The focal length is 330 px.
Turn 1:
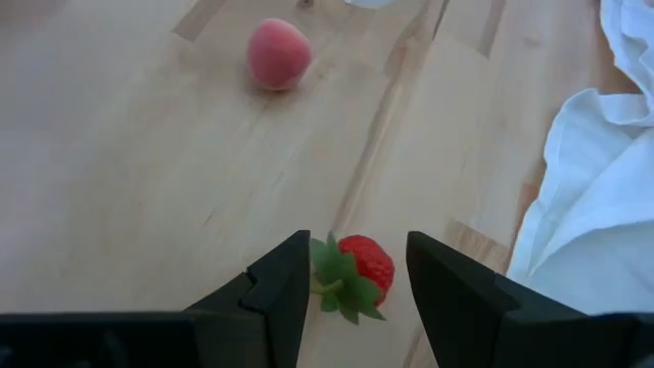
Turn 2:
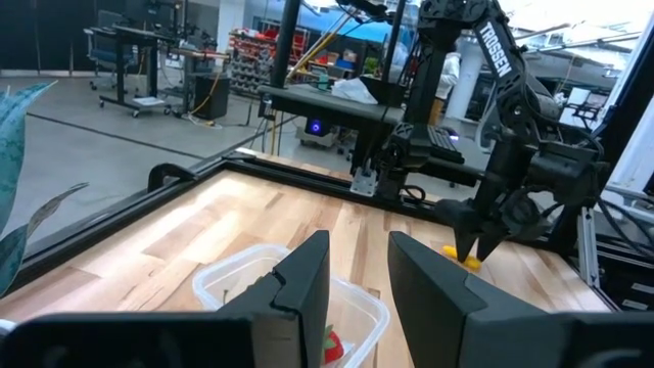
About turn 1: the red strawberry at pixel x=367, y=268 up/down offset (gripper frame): 16 mm down
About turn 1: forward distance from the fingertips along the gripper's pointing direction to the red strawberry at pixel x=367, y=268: 10 mm
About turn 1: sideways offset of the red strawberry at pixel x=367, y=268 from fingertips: 4 mm right
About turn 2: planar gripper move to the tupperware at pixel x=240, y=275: 106 mm left and 154 mm down
